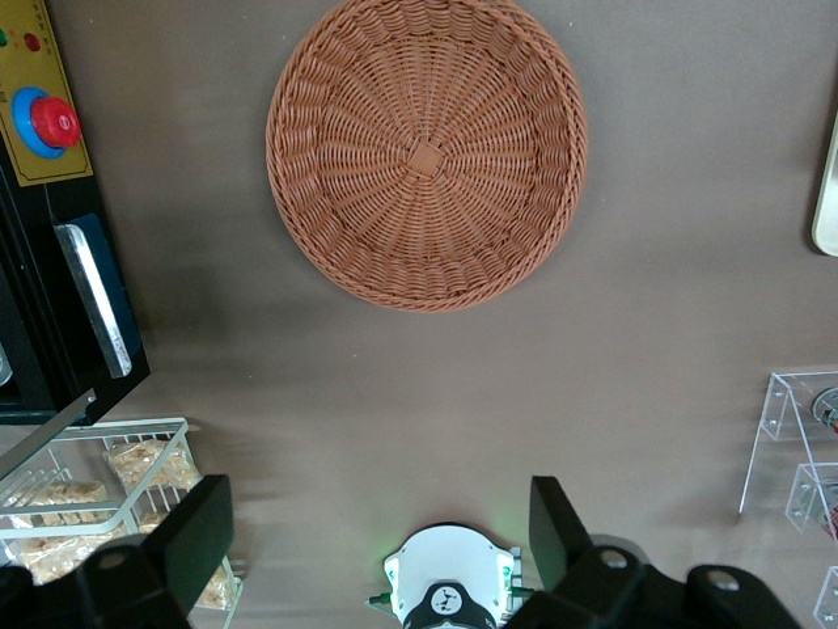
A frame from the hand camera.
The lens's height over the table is 539 mm.
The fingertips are 413 mm off the table.
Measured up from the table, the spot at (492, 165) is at 15 mm.
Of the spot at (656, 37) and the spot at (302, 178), the spot at (302, 178) is higher.
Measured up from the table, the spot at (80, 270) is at 113 mm.
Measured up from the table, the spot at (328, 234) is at 31 mm.
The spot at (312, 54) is 51 mm above the table.
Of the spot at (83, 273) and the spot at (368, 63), the spot at (368, 63) is lower.
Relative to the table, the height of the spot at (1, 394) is 145 mm.
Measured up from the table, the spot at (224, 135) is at 0 mm.
